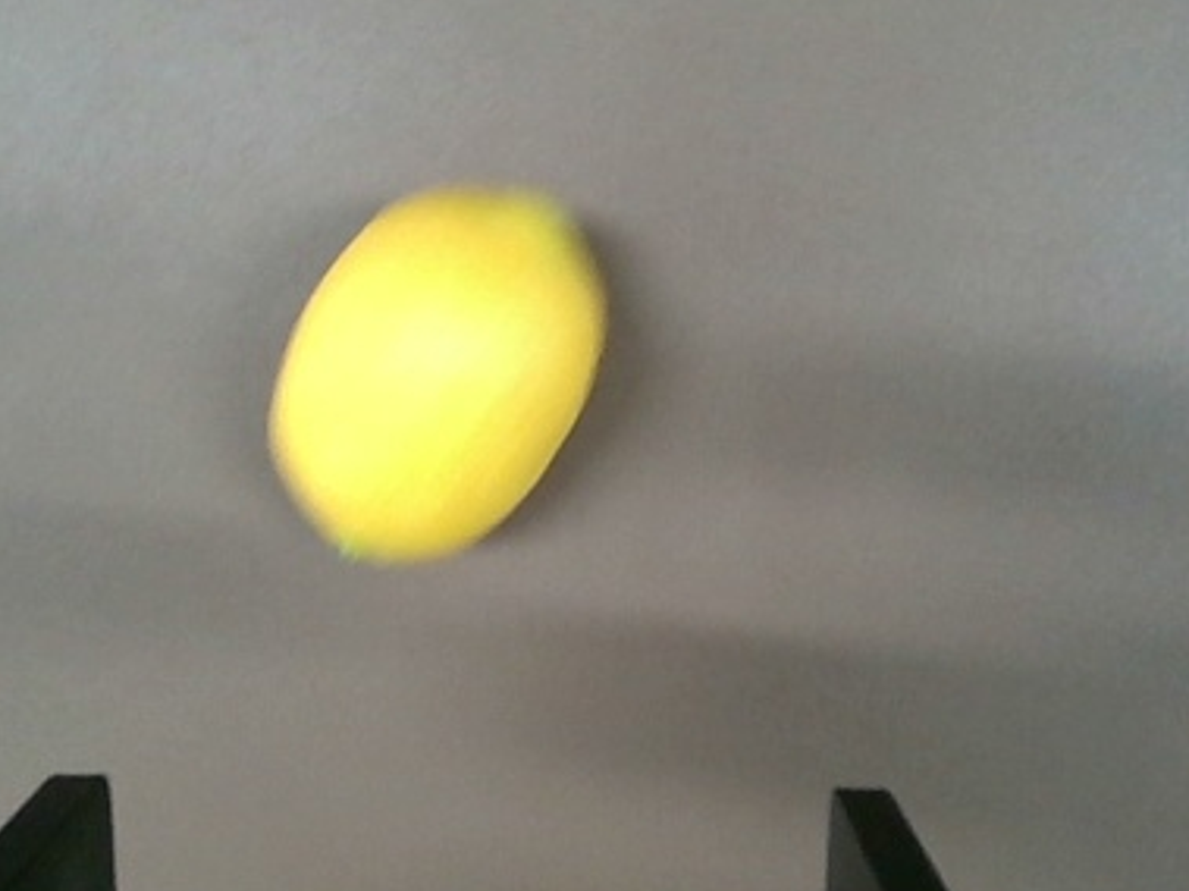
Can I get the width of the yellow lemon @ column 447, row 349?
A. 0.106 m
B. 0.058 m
B.
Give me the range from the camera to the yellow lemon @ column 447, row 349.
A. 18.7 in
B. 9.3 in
B.
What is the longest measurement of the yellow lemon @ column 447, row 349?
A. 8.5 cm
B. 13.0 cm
A.
